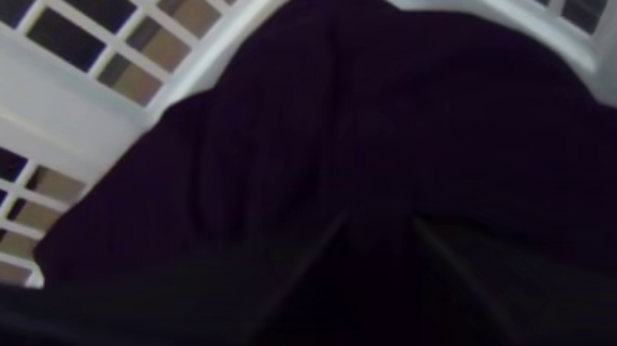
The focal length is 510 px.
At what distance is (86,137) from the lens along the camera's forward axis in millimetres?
220

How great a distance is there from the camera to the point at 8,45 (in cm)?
17.2

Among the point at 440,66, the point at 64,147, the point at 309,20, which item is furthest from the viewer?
the point at 64,147

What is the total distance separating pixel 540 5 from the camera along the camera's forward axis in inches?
6.80

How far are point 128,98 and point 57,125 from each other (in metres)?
0.04

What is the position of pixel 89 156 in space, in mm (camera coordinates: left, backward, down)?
(103, -227, -5)

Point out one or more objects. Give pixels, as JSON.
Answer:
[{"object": "bunched dark cloth", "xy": [412, 115]}]

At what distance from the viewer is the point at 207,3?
0.734ft

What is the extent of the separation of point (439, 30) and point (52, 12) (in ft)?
0.49

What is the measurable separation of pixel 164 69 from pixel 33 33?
6.8cm

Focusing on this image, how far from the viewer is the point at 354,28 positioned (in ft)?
0.59

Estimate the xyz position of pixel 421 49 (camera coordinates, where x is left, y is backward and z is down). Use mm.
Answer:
(-38, -167, -41)

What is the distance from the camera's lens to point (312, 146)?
16.5 cm

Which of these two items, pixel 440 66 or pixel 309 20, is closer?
pixel 440 66

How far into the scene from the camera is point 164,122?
201 mm

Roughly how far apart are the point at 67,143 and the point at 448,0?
0.18 meters

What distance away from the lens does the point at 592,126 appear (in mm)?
146
